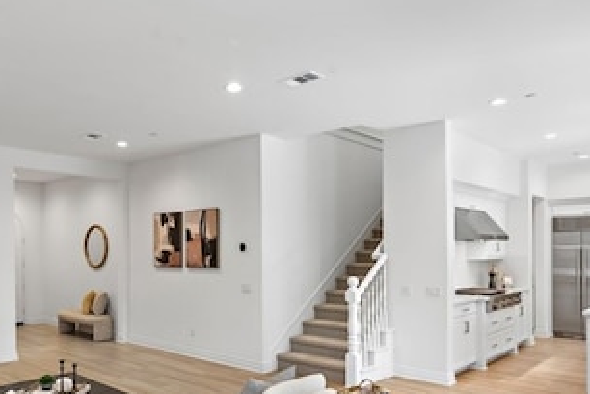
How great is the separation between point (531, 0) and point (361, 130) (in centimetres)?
501

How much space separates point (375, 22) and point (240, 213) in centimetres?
362

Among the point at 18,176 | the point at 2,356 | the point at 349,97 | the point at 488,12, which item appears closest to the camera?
the point at 488,12

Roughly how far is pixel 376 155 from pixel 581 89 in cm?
393

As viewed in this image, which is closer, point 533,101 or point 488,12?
point 488,12

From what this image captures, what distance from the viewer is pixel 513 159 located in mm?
8196

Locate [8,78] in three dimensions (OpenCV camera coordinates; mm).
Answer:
(-2291, -935, 4028)

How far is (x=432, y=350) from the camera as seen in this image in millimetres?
5857

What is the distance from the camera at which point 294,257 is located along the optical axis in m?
6.72

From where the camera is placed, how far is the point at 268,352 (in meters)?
6.16

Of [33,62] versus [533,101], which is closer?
[33,62]

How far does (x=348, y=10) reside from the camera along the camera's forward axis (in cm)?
313

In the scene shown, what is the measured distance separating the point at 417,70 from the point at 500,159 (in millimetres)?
3978

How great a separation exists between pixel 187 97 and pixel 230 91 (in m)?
0.42

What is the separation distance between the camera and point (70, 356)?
6.73 m

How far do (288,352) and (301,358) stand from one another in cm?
28

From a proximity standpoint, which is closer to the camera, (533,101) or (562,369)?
(533,101)

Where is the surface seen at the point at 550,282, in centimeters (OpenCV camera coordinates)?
(416, 147, 899)

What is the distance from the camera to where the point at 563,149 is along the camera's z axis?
308 inches

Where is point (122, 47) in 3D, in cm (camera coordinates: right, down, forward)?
(-118, -99, 351)

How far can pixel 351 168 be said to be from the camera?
797 cm

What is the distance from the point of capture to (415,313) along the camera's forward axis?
6032 millimetres

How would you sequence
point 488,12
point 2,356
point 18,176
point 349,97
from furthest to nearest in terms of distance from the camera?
point 18,176
point 2,356
point 349,97
point 488,12
